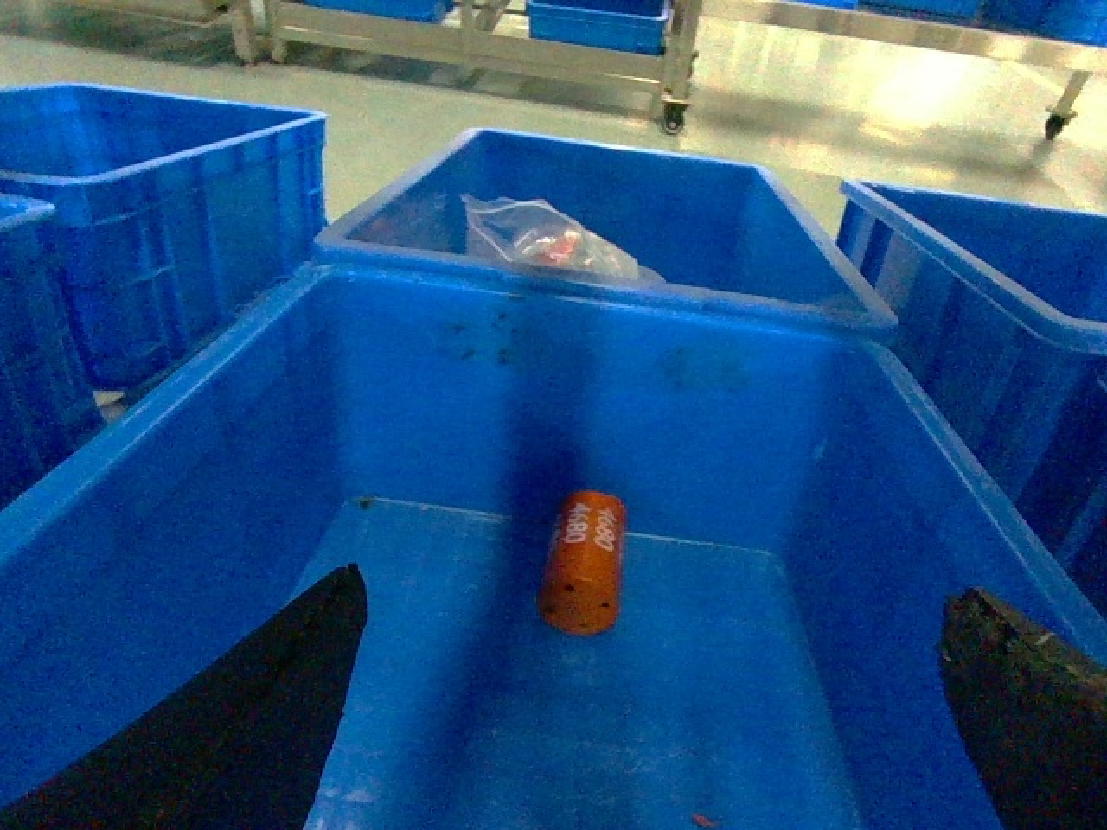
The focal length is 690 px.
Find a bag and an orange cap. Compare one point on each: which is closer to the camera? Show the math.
Bag: pixel (545, 237), depth ~ 63.4 cm
Orange cap: pixel (585, 557), depth ~ 39.7 cm
Comparison: 39.7 < 63.4
Closer to the camera: orange cap
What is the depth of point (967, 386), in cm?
51.8
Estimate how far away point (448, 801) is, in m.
0.311
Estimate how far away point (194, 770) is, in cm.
6.4
